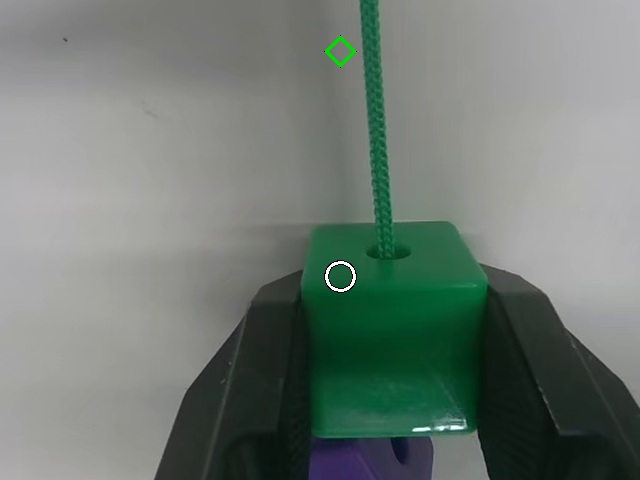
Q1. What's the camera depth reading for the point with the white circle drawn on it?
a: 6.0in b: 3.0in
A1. b

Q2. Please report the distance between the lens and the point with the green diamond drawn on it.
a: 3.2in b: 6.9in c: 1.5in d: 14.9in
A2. a

